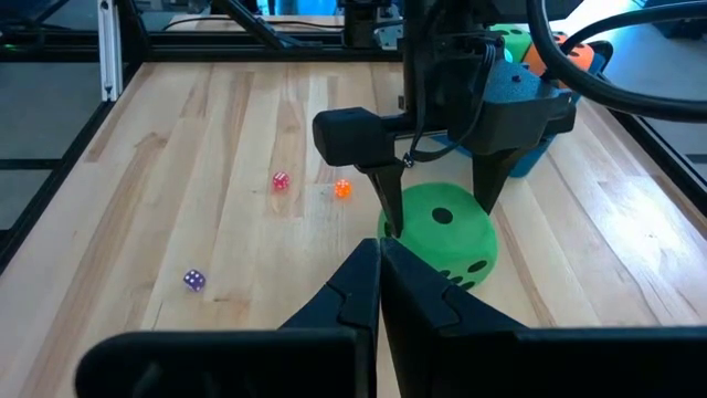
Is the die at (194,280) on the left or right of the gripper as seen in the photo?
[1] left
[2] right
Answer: 1
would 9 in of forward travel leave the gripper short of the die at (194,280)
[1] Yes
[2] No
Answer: 2
